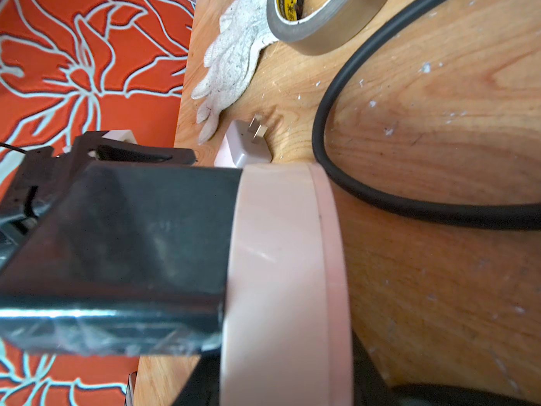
Need the left-right offset of the round pink socket near (281, 248) wrt the fingertips. I need it in centimeters. Answer: left 0.1
Sideways distance, fingertips to the black plug near (113, 253), in centimeters? Answer: left 5.0
Checking: how far is the round pink socket near (281, 248) from my camera right now, in centimeters? Leave out the unit. Answer: 7.4
In the wrist cam view, is the black plug near (113, 253) up or down from where the gripper points, and by how much, in centimeters? Answer: up 3.5
